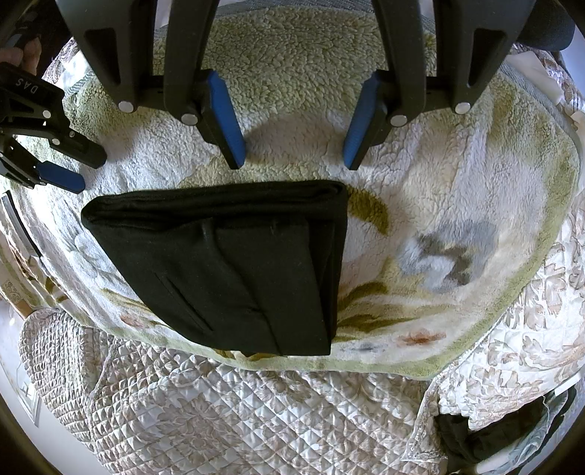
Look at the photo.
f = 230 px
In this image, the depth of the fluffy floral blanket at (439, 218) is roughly 12.9 cm.
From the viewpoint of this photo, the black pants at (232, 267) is 13.4 cm away.
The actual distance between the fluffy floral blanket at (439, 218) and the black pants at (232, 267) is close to 13.8 cm.
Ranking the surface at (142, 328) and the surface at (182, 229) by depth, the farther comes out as the surface at (142, 328).
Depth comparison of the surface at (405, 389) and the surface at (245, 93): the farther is the surface at (405, 389).
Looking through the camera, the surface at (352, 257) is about 17.3 cm away.
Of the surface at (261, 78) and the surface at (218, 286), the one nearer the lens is the surface at (261, 78).
